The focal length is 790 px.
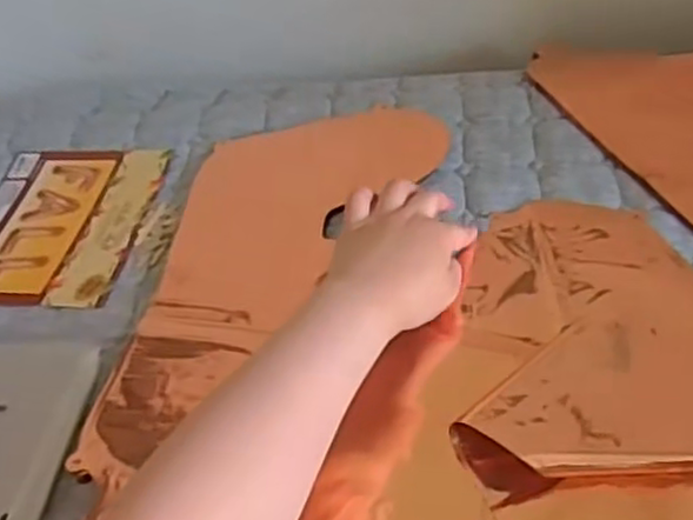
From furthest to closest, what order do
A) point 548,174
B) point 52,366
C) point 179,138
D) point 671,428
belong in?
point 179,138 → point 548,174 → point 52,366 → point 671,428

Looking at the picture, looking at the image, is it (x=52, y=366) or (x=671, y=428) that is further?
(x=52, y=366)

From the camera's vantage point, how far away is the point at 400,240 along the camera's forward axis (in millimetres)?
538

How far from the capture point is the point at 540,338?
0.554m

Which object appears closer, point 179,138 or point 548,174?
point 548,174

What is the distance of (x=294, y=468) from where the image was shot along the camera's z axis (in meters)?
0.429

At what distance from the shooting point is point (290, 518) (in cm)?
42.8

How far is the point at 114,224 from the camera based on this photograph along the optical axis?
72.1 centimetres

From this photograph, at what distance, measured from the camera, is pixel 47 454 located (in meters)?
0.543

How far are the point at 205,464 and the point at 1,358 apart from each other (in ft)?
0.970

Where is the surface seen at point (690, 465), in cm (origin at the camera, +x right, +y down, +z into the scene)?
(20.5, 12.2, 44.5)

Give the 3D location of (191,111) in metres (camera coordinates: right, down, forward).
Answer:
(-0.151, -0.148, 0.825)

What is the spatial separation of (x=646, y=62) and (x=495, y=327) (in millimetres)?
354

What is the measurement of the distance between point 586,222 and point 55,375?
415 millimetres

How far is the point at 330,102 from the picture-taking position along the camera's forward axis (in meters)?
0.795

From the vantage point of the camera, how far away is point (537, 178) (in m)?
0.671

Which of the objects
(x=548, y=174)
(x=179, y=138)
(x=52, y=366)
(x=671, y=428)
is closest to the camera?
(x=671, y=428)

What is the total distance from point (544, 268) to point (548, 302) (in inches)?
1.25

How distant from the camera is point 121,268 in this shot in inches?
26.81

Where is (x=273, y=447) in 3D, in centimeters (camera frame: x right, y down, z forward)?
(-3.6, 9.8, 41.4)

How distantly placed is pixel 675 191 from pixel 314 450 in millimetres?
375

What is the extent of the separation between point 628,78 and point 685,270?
253mm
